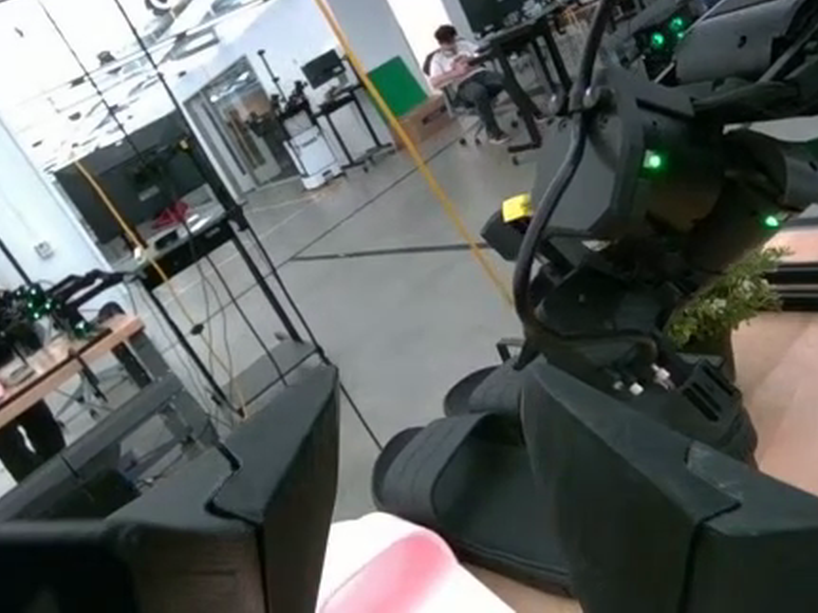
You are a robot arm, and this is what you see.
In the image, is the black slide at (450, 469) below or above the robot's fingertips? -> below
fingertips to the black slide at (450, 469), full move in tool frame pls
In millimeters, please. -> right 45, down 212 and forward 254
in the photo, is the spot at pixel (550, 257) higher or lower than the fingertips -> higher
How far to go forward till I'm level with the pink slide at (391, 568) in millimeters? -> 196
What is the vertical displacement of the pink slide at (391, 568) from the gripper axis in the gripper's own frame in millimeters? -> down 241
